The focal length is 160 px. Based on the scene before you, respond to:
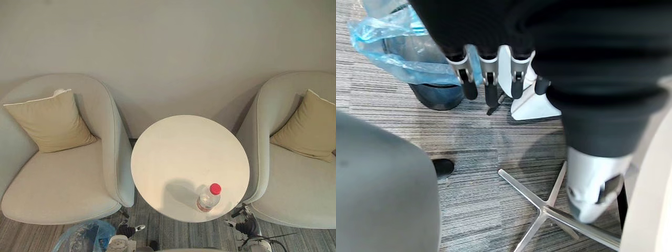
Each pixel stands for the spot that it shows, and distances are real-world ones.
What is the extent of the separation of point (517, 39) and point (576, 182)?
0.07m

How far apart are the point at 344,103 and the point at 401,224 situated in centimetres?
55.4

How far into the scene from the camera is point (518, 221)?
0.62 meters

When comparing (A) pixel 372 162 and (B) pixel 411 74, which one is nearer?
(A) pixel 372 162

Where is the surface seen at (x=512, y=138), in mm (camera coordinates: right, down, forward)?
(16, 34, 671)

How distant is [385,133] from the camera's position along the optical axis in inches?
6.36

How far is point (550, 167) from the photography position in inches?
28.10

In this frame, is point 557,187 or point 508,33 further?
point 557,187

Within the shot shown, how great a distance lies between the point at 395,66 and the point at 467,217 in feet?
1.66

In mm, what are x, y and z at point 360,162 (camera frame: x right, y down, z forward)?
(-116, 25, 124)

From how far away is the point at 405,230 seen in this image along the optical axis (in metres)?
0.13

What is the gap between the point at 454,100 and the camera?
20.64 inches

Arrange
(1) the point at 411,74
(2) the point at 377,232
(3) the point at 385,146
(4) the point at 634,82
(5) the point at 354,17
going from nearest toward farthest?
1. (4) the point at 634,82
2. (2) the point at 377,232
3. (3) the point at 385,146
4. (1) the point at 411,74
5. (5) the point at 354,17

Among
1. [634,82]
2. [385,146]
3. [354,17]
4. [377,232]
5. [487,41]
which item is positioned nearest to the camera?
[634,82]

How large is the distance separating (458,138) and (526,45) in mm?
557

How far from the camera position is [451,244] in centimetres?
52.4

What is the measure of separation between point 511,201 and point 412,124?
456mm

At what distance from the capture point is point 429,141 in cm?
54.6

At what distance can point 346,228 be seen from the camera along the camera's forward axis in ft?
0.33

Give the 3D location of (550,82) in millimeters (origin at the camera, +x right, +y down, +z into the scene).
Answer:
(16, -19, 62)

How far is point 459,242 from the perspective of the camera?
1.754ft

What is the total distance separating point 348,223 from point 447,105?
0.47m

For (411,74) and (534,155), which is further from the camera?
(534,155)
